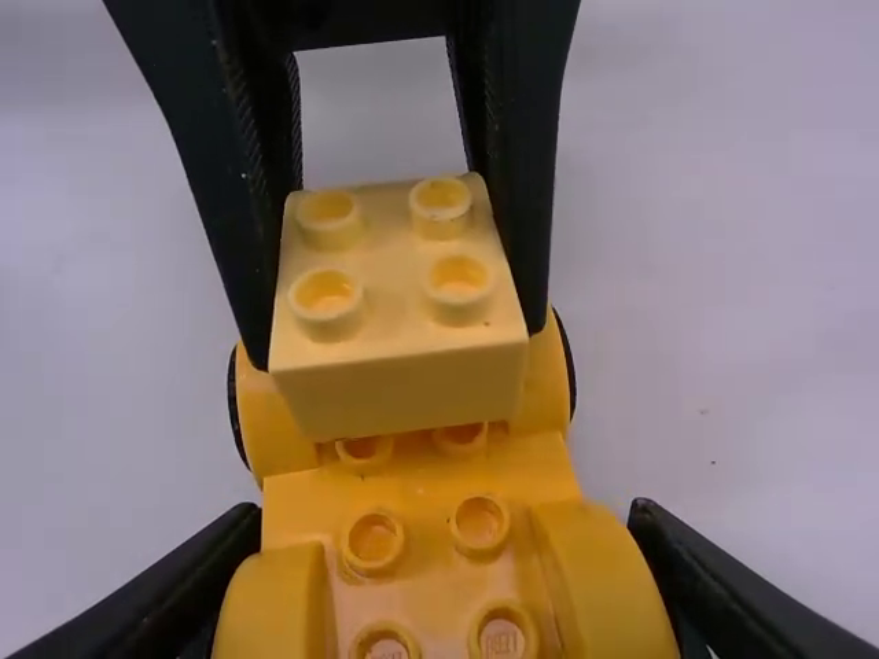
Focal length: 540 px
Operator: In the tool frame, what's the up-or-down component of the offset to the block at (397, 298) from the tool axis? (in mm)
Robot: up: 45
Operator: How much do the fingers need to go left or right to get in line with the block at (397, 298)? (in mm)
Robot: left: 7
